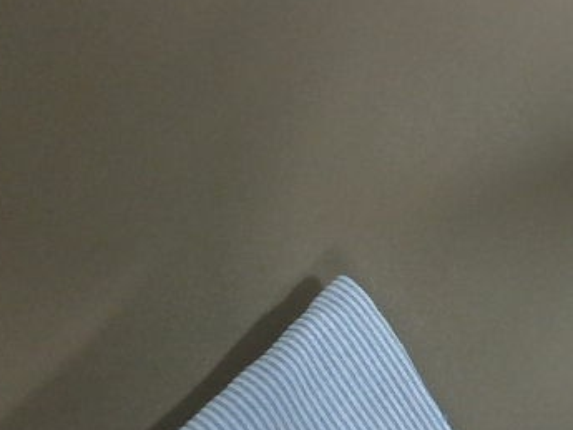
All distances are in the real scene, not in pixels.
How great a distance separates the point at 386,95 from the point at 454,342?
0.092 meters

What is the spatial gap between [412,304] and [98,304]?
0.109m

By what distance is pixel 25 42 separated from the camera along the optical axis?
0.217m

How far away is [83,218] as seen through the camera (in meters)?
0.218

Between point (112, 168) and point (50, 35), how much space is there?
0.040 meters

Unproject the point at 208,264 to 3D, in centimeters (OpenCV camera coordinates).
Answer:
(-2.3, 1.5, 23.4)

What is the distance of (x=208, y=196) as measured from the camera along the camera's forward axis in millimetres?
237

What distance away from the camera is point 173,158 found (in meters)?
0.233

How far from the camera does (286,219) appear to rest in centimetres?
24.8

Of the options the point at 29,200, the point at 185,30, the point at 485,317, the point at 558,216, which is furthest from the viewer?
the point at 558,216

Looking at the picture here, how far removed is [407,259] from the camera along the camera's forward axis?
0.270 metres

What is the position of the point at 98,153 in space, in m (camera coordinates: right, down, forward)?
(-0.052, -0.017, 0.223)

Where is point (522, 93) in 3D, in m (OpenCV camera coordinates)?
(0.095, -0.049, 0.307)

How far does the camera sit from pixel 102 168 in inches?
8.76

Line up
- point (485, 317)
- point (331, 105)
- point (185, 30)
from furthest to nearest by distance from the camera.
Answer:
point (485, 317) > point (331, 105) > point (185, 30)

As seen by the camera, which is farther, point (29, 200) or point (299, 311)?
point (299, 311)

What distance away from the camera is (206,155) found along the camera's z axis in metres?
0.238

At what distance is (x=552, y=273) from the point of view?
0.303 metres

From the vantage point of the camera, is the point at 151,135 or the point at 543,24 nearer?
the point at 151,135

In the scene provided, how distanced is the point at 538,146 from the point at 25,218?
199mm

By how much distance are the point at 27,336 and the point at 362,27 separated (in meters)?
0.151

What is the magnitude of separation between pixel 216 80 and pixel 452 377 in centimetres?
13.2

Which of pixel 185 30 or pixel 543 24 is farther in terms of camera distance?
pixel 543 24
